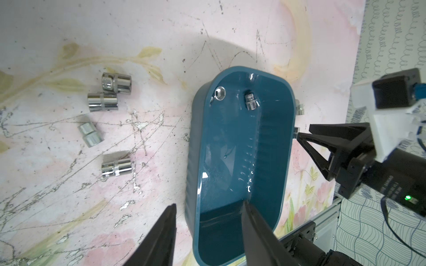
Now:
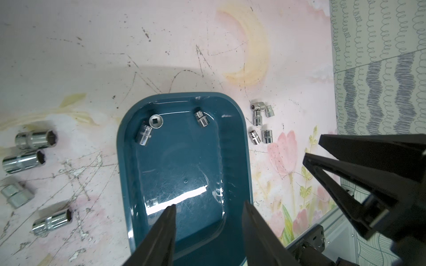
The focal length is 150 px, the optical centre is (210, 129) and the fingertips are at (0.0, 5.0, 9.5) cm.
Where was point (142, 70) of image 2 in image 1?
[211, 40]
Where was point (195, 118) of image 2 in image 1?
[244, 100]
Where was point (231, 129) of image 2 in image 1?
[278, 117]
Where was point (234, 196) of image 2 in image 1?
[263, 180]
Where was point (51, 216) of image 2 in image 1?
[117, 163]
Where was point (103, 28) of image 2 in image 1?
out of view
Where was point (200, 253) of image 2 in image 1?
[227, 224]
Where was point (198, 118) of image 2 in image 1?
[248, 100]
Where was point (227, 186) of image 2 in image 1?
[257, 170]
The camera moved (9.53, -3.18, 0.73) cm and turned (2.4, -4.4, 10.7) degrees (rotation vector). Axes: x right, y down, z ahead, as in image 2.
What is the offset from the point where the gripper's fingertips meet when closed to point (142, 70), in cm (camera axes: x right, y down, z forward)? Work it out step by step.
Same point in image 1: (211, 40)
Lens distortion: small
Without the rotation = (211, 40) rotated by (-2.4, 4.4, -10.7) degrees = (207, 49)
Shift in x = 207 − 142 = 65 px
Pixels from centre = 207 − 210 = -3 px
Depth = (focal length × move right − pixels from centre × move ahead) ÷ shift = (150 × 9.53 − (-3) × 0.73) ÷ 65 = (1429.5 − (-2.19)) ÷ 65 = 1431.69 ÷ 65 = 22.0 cm
Right of the camera ≈ -9.9 cm
Down from the camera ≈ -8.2 cm
From the fingertips = (right, down, depth) − fingertips = (-9.9, -8.2, 22.0) − (0.0, 5.0, 9.5) = (-9.9, -13.2, 12.5) cm
Would the fingertips close on that exact spot? no
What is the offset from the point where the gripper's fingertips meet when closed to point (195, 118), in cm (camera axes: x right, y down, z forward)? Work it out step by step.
Same point in image 1: (244, 100)
Lens distortion: small
Without the rotation = (244, 100) rotated by (-2.4, 4.4, -10.7) degrees = (250, 99)
Shift in x = 250 − 195 = 55 px
Pixels from centre = 250 − 210 = 40 px
Depth = (focal length × move right − pixels from centre × move ahead) ÷ shift = (150 × 9.53 − 40 × 0.73) ÷ 55 = (1429.5 − 29.2) ÷ 55 = 1400.3 ÷ 55 = 25.5 cm
Right of the camera = (x − centre x) × depth ÷ focal length = (195 − 210) × 25.5 ÷ 150 = -2.5 cm
Down from the camera = (y − centre y) × depth ÷ focal length = (118 − 129) × 25.5 ÷ 150 = -1.9 cm
From the fingertips = (right, down, depth) − fingertips = (-2.5, -1.9, 25.5) − (0.0, 5.0, 9.5) = (-2.5, -6.9, 16.0) cm
Would the fingertips close on that exact spot? no
